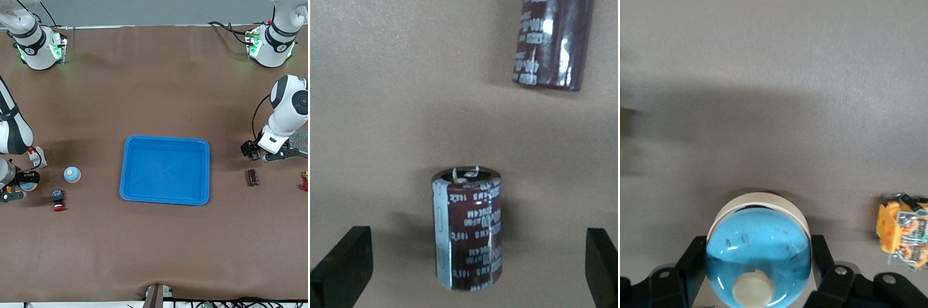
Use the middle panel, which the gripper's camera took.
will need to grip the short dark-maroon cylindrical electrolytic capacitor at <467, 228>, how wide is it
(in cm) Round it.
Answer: 3 cm
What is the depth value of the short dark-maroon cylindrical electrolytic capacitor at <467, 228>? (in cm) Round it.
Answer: 15 cm
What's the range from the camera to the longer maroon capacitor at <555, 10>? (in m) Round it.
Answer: 0.14 m
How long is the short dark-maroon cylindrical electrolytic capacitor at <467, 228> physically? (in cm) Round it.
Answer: 5 cm
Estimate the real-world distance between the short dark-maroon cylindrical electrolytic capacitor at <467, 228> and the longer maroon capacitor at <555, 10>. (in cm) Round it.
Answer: 9 cm
